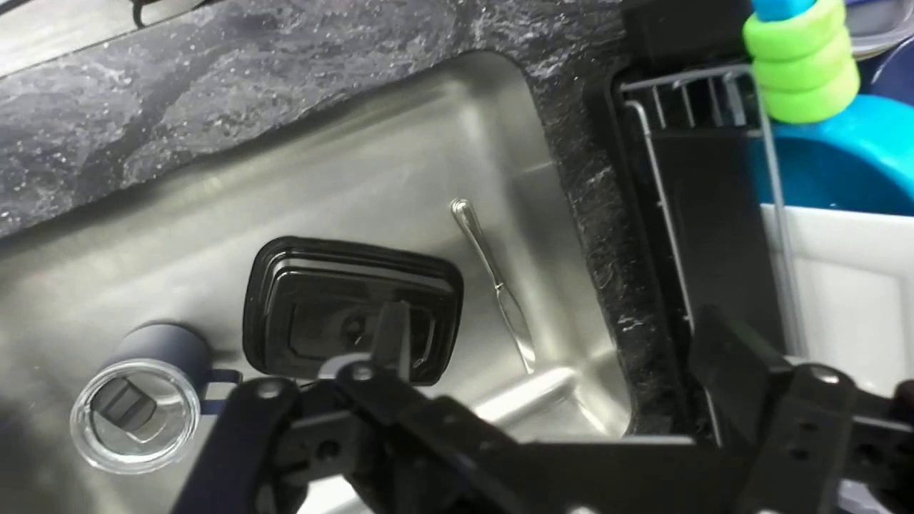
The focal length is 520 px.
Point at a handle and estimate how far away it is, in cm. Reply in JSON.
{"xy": [461, 208], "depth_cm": 55.9}
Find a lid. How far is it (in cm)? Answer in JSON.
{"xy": [134, 415], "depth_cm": 41.5}
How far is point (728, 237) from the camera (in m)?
0.342
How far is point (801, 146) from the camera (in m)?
0.273
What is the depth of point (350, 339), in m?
0.508
